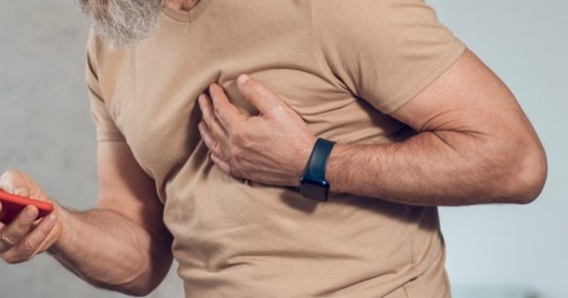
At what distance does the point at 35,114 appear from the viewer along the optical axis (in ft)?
9.04

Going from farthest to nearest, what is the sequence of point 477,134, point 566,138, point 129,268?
1. point 566,138
2. point 129,268
3. point 477,134

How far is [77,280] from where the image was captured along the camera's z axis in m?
2.74

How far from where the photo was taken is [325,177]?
1.57m

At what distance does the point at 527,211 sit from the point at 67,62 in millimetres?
3229

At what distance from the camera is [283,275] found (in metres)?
1.65

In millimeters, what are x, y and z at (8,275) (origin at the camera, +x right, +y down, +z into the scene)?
(-658, 304, 2779)

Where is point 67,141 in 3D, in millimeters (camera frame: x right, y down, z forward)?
(-509, -16, 2745)

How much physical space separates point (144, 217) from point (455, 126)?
0.68 meters

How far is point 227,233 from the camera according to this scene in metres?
1.69

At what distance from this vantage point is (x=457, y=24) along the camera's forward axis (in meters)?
5.64

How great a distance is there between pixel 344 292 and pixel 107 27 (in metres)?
0.51

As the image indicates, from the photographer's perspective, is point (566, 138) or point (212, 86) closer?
point (212, 86)

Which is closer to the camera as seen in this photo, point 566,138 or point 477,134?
point 477,134

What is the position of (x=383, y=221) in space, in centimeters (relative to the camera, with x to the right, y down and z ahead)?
(14, 10, 167)

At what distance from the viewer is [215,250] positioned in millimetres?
1714

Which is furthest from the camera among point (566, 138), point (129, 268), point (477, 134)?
point (566, 138)

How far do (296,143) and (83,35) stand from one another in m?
1.27

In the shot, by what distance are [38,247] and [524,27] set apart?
4126mm

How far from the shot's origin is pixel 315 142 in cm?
159

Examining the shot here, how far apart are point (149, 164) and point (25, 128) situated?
1.03 meters

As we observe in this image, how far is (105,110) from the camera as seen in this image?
1978 millimetres

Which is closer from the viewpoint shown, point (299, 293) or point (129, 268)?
point (299, 293)
